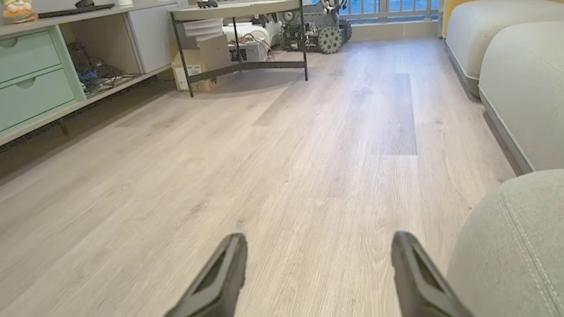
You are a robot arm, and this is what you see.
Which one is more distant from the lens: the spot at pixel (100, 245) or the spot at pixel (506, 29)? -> The spot at pixel (506, 29).
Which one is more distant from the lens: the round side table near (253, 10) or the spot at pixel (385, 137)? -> The round side table near (253, 10).
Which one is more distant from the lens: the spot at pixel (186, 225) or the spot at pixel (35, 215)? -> The spot at pixel (35, 215).
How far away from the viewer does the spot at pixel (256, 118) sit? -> 1.86 m.
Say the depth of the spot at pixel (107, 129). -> 1.99 m.
